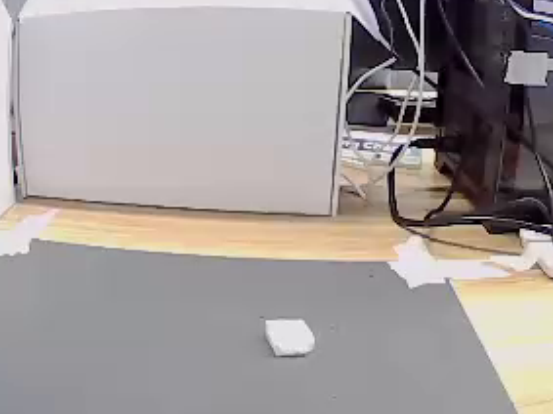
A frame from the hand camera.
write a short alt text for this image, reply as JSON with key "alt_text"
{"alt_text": "Small white block on a dark grey mat taped to a wooden table, with a pale panel and cables behind"}
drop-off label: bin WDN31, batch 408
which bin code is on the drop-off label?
WDN31
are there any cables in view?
Yes, on the right side.
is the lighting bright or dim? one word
Bright
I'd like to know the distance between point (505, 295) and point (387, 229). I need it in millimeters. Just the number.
148
